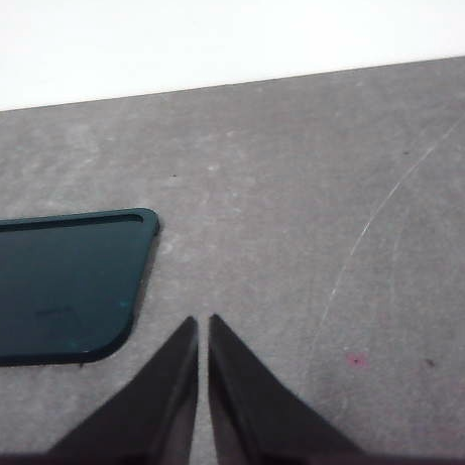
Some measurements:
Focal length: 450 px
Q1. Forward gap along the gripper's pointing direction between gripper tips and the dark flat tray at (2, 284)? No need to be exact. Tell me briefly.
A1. About 20 cm.

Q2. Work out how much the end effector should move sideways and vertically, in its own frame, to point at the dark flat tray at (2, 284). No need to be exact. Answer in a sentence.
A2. In the tool frame, pointing the fingers straight at the dark flat tray at (2, 284) calls for a shift of 15 cm to the left and 10 cm down.

